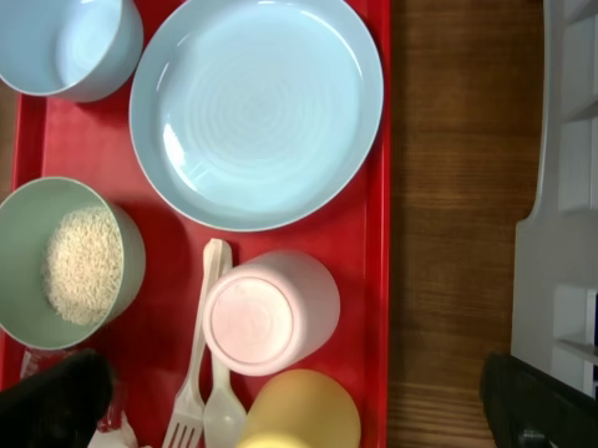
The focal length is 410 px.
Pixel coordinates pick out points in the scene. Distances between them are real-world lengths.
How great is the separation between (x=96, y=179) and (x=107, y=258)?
0.068 m

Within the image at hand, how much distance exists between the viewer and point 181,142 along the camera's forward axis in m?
0.309

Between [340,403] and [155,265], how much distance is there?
169 millimetres

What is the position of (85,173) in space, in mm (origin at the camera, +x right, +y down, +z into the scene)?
(-176, -42, 329)

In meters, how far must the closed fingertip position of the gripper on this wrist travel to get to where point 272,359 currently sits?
0.112

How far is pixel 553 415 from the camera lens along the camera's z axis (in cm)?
7.1

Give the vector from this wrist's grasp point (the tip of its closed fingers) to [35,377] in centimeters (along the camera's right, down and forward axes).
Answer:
(-4.8, -0.6, -2.1)

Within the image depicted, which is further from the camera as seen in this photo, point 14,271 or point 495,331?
point 14,271

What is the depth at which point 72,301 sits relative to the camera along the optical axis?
0.309m

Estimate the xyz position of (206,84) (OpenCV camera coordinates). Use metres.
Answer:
(-0.071, -0.108, 0.309)

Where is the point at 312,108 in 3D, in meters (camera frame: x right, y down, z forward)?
(0.009, -0.083, 0.292)

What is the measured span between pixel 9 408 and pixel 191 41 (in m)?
0.300

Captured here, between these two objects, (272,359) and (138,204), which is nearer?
(272,359)

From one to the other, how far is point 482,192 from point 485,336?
9.5 cm

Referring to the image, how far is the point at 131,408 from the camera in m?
0.307

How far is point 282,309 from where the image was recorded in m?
0.201

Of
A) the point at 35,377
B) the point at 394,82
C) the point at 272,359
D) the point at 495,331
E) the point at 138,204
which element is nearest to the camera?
the point at 35,377

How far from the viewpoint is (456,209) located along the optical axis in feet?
0.892

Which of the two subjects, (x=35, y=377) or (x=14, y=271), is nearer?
(x=35, y=377)

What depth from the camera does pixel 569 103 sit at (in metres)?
0.207

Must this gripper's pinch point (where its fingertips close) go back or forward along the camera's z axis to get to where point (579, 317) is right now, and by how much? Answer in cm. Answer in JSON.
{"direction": "forward", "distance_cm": 10.1}

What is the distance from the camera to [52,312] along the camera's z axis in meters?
0.311

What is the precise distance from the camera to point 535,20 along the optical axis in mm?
271

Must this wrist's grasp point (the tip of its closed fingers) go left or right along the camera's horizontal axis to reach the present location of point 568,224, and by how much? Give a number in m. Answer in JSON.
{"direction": "right", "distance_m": 0.135}

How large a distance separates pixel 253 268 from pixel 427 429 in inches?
6.56

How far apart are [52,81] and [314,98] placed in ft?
0.723

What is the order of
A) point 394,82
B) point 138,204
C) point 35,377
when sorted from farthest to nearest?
point 138,204
point 394,82
point 35,377
